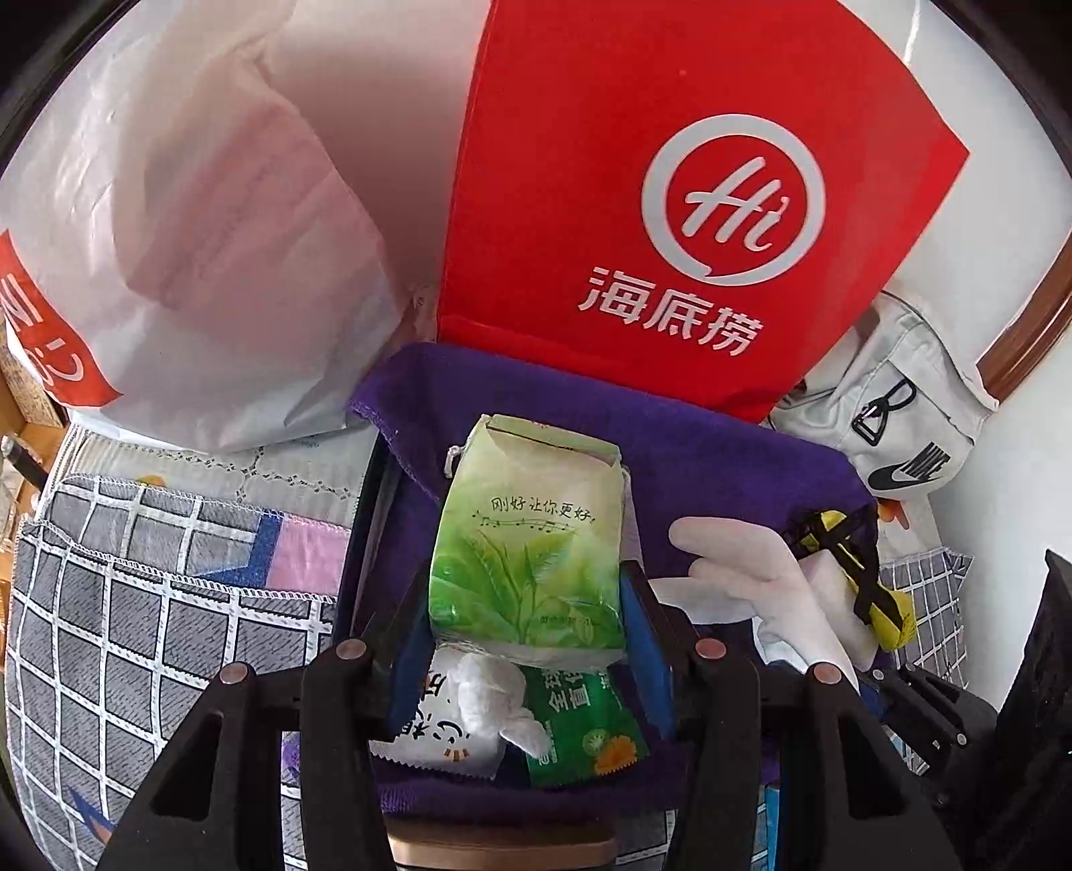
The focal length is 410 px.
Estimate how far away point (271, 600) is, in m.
0.153
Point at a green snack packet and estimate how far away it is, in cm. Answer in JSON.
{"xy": [522, 585], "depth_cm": 10.4}
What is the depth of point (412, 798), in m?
0.104
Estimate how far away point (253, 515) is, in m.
0.167
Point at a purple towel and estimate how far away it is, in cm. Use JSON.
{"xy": [694, 461], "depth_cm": 24.4}
